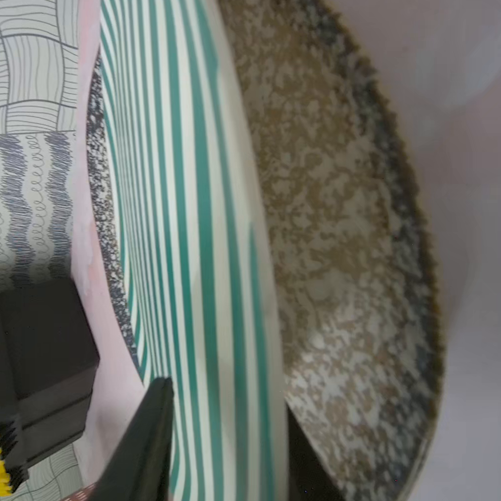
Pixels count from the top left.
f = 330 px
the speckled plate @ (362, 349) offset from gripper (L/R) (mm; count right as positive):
49
